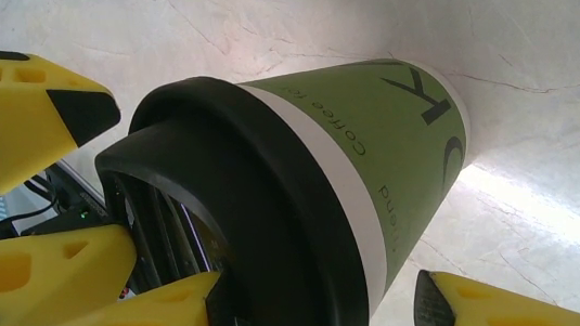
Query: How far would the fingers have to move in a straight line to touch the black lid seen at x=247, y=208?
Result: Measured at the fingertips, my distance to the black lid seen at x=247, y=208 is 1.1in.
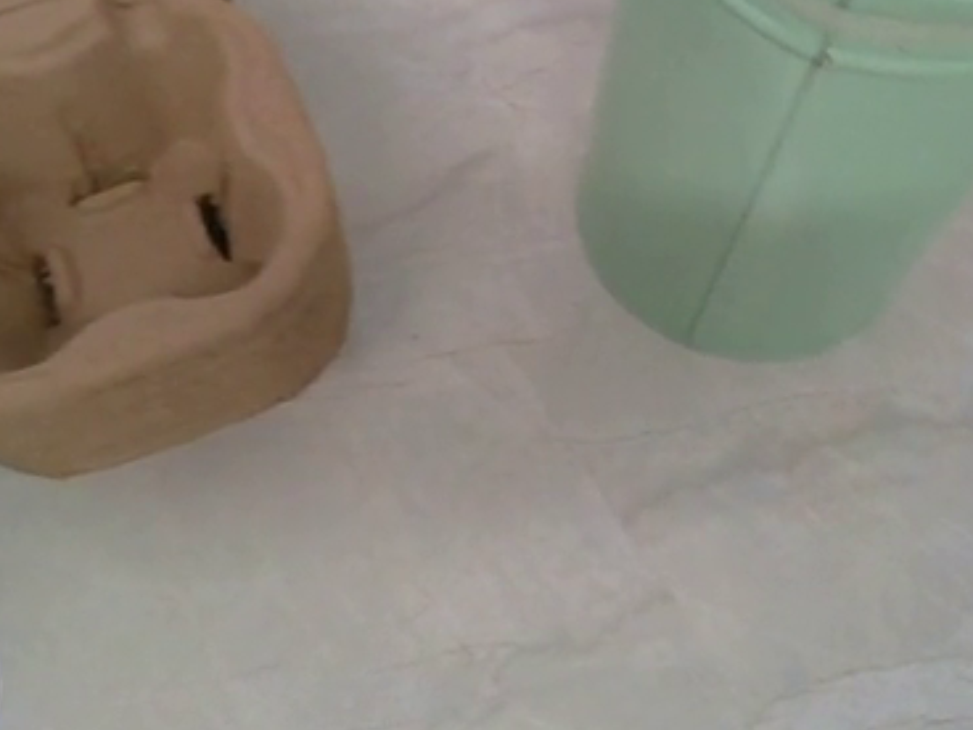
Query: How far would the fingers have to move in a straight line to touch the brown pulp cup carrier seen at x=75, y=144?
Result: Measured at the fingertips, my distance to the brown pulp cup carrier seen at x=75, y=144 is 8.6in.
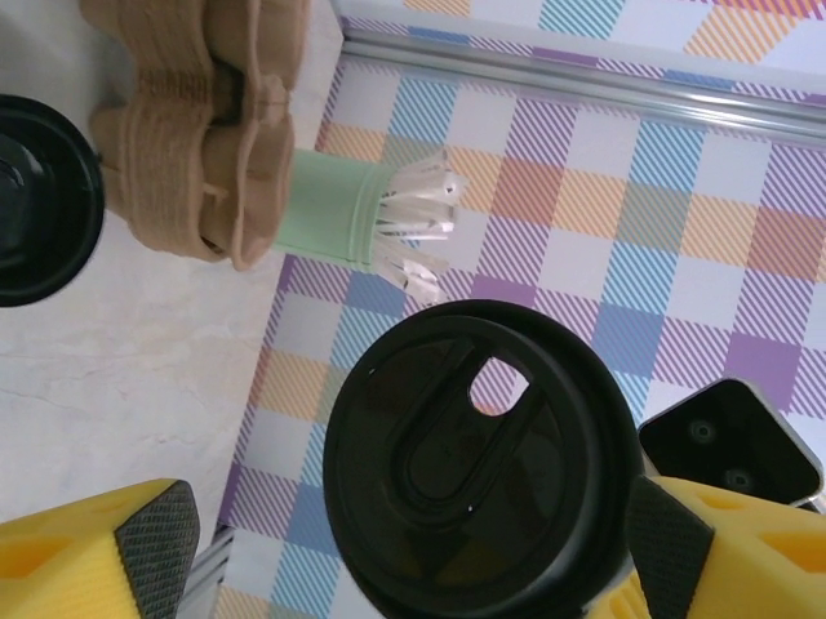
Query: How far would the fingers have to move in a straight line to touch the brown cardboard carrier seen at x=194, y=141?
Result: Measured at the fingertips, my distance to the brown cardboard carrier seen at x=194, y=141 is 10.0in.
